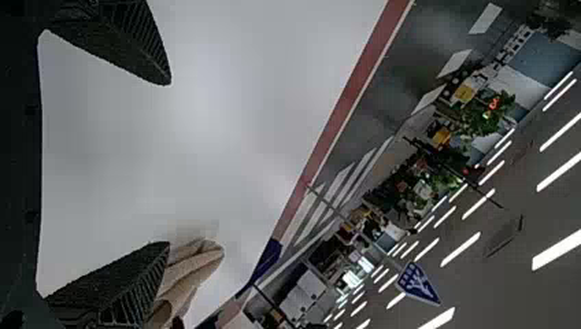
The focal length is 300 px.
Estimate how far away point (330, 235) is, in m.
9.110
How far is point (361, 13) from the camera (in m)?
0.413
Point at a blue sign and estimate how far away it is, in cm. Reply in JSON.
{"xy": [413, 284], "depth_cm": 320.9}
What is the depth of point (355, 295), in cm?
983.5
